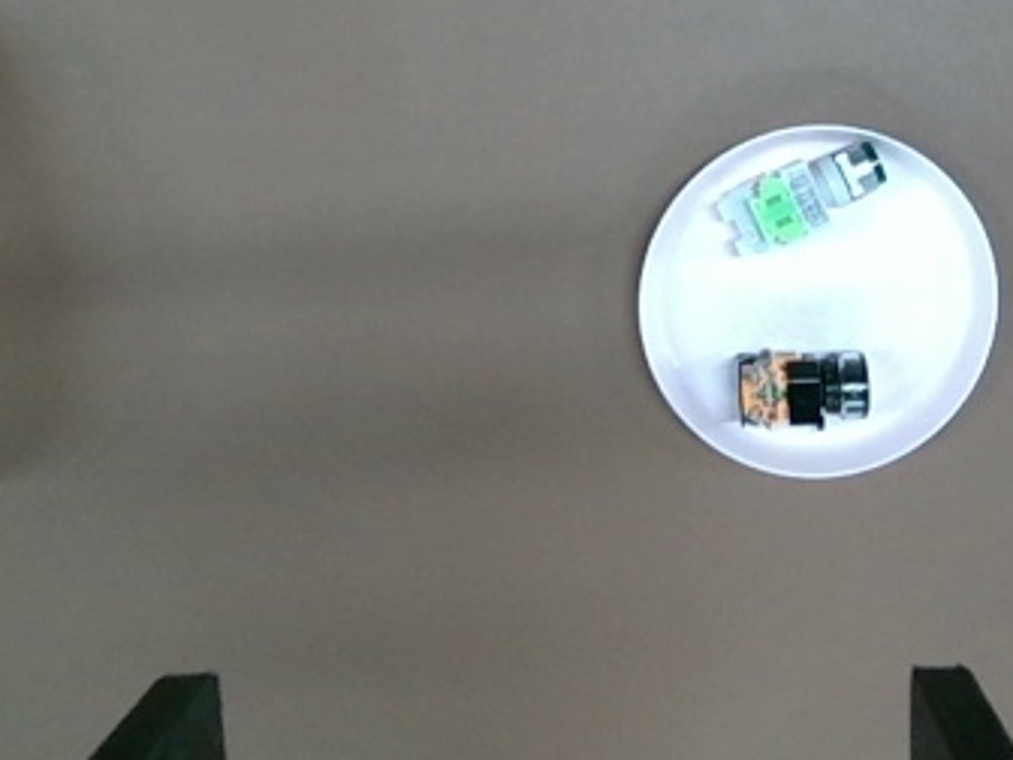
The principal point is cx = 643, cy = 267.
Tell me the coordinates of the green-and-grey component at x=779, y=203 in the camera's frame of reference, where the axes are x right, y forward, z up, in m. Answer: [0.068, 0.580, 0.032]
